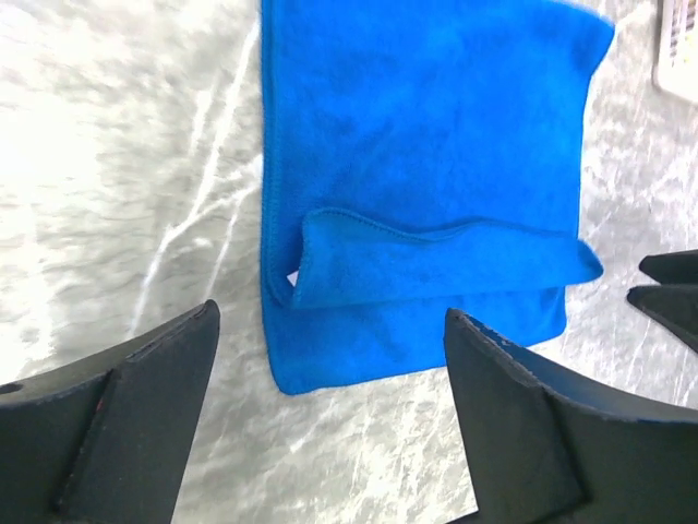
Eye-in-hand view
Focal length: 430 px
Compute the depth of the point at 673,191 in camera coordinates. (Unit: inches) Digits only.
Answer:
19.6
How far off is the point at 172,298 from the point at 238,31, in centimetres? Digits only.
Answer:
14.5
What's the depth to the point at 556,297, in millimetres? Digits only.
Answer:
386
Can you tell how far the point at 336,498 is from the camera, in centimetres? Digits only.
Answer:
28.3
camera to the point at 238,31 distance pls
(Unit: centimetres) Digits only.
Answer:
22.5
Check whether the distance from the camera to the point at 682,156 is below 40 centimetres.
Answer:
No.
